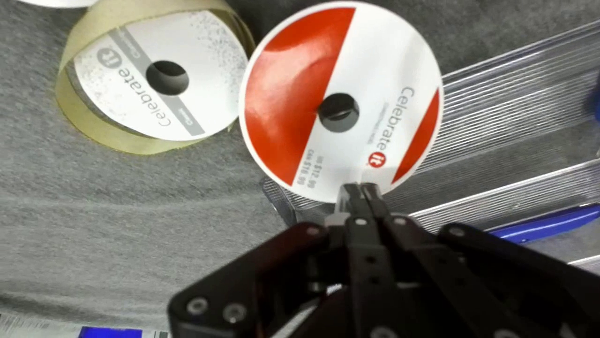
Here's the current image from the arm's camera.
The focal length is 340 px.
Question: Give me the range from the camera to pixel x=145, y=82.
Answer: 17.2 centimetres

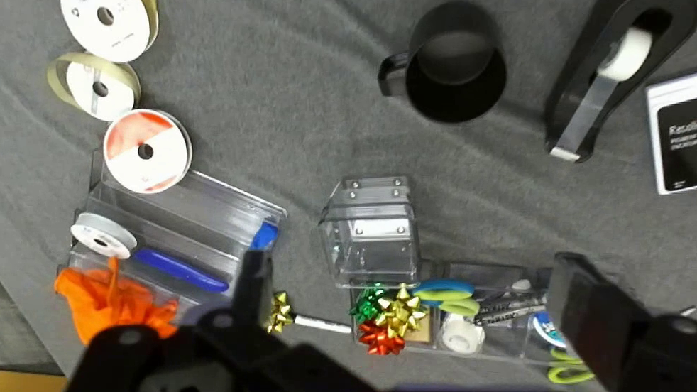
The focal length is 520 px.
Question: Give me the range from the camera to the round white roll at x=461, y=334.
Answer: 70.9 centimetres

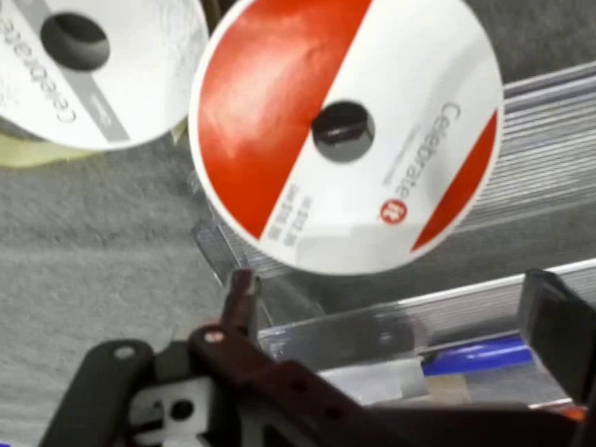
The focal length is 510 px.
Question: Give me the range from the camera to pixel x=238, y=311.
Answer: 12.9 centimetres

